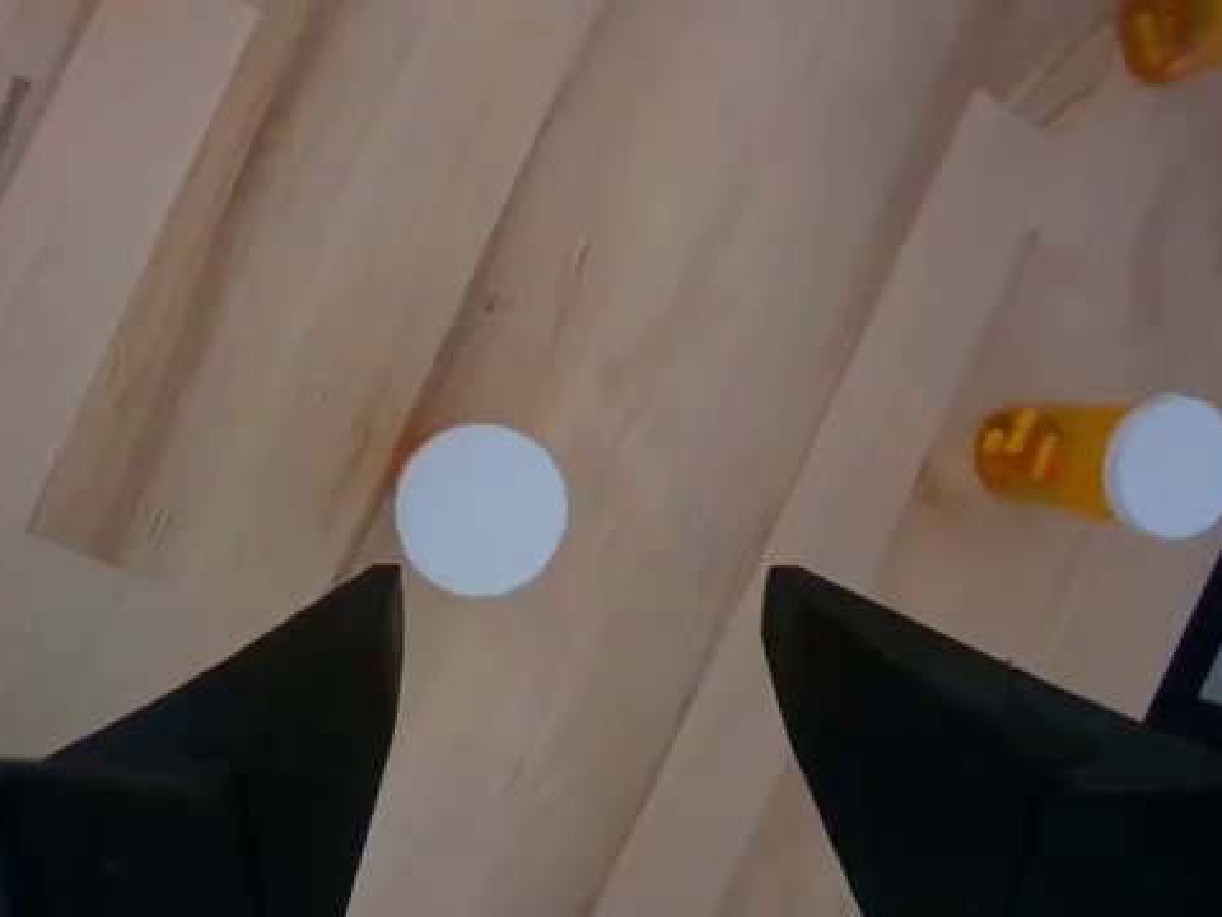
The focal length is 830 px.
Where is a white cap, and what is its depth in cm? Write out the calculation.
Position in the image: (1172, 472)
Endpoints: (1173, 396), (1173, 538)
Size in the image = 538 - 396 = 142 px
Real size ≈ 4.5 cm
Depth = focal length · real size / size in the image = 830 · 4.5 / 142 = 26.3 cm
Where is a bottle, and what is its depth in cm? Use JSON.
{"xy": [1185, 36], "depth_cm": 29.6}
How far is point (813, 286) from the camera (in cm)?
29.8
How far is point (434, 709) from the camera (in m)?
0.284
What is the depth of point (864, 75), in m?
0.294
